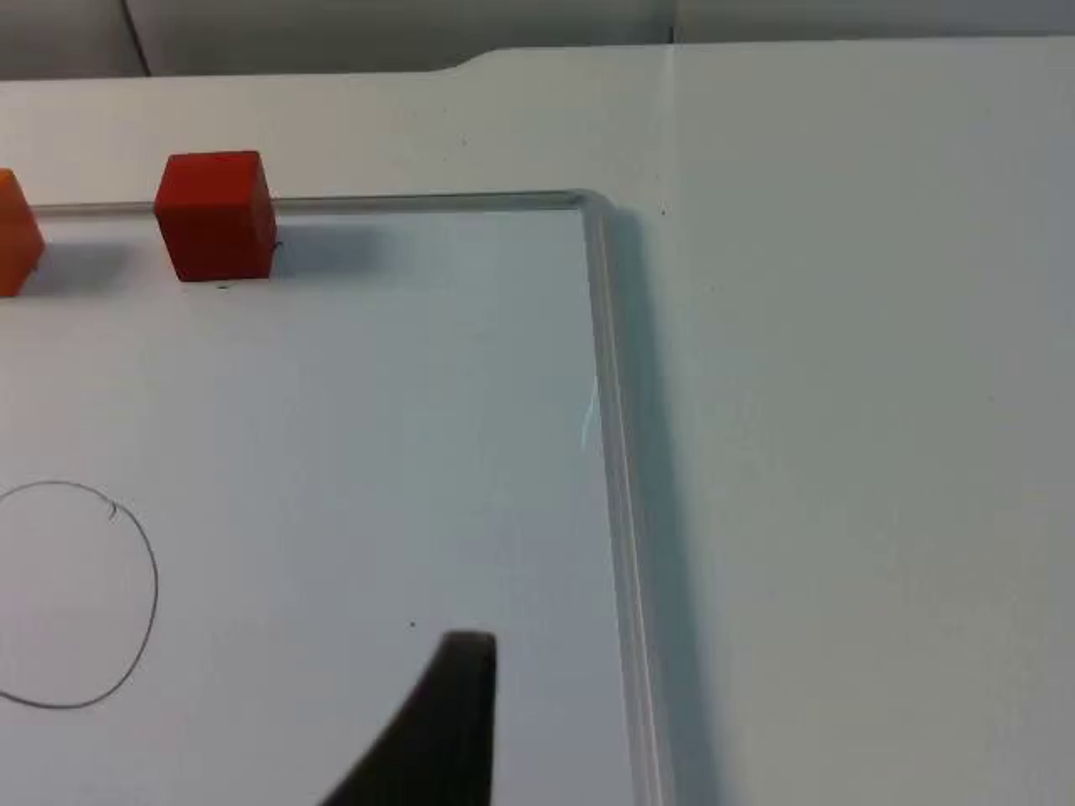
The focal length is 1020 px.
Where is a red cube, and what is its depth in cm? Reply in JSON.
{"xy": [214, 205], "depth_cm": 52.7}
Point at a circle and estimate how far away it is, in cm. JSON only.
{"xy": [79, 578], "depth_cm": 44.0}
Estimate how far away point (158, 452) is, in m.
0.485
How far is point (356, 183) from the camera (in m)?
0.634
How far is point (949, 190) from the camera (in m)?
0.613
